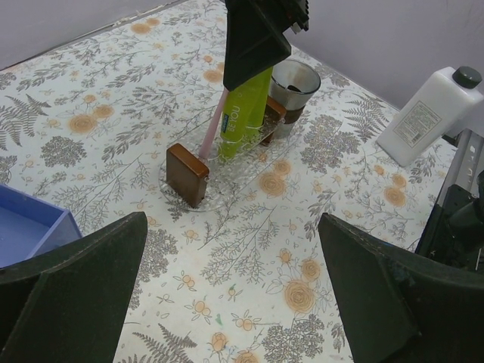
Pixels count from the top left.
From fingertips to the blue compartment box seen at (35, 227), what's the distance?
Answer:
Looks like 32.6 centimetres.
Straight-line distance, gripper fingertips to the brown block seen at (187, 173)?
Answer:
About 23.1 centimetres.
